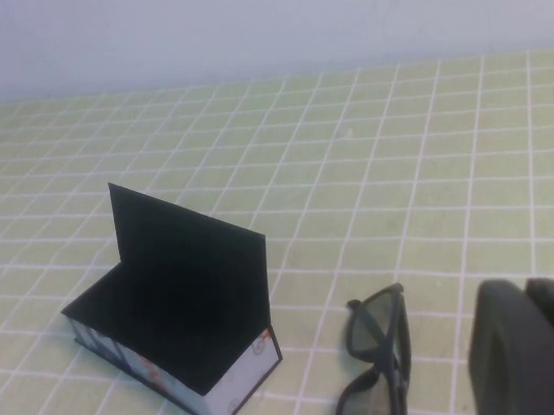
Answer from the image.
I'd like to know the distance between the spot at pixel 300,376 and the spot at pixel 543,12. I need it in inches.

19.9

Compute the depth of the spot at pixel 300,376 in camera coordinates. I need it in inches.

17.1

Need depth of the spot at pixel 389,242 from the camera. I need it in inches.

20.7

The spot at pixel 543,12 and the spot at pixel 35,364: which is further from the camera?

spot at pixel 543,12

